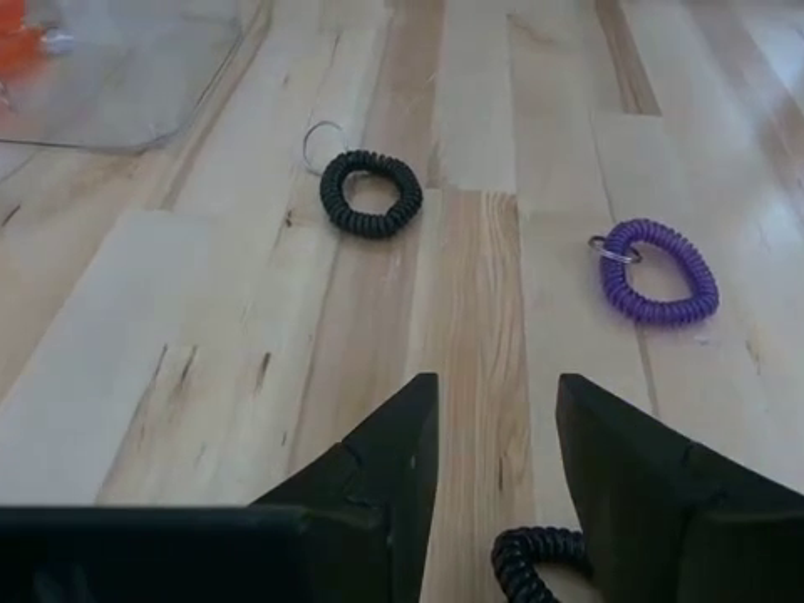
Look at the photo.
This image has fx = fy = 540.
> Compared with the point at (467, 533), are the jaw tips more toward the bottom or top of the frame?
top
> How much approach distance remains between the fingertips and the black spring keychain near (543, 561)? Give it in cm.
2.2
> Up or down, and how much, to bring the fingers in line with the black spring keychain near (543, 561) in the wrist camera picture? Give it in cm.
down by 6.4
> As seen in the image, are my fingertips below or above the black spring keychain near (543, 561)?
above
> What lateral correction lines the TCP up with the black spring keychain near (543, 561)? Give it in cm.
right by 1.5
